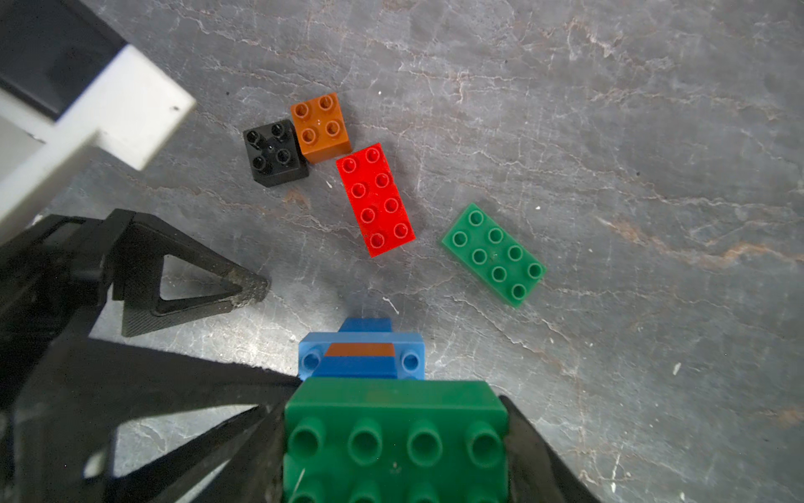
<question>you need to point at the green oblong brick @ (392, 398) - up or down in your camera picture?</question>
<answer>Going by the hand-eye camera, the hand must shift toward the green oblong brick @ (392, 398) up.</answer>
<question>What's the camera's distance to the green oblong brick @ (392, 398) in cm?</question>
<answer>The depth of the green oblong brick @ (392, 398) is 8.4 centimetres.</answer>
